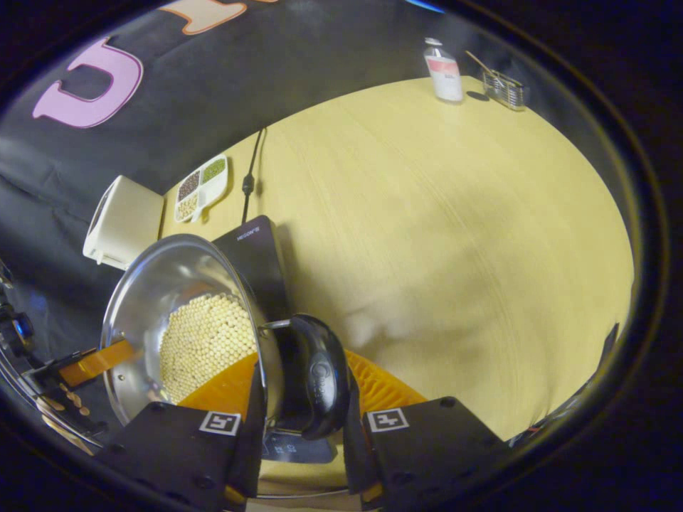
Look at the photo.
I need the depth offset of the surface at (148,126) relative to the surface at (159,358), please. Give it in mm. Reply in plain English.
It's 57mm deeper.
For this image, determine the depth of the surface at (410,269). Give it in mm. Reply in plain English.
Approximately 242mm.
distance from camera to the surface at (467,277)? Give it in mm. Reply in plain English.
220mm, roughly.
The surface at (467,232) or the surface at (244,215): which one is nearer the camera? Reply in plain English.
The surface at (467,232) is closer.
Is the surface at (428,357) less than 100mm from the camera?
no
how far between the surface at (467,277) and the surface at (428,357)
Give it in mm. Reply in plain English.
My estimate is 101mm.
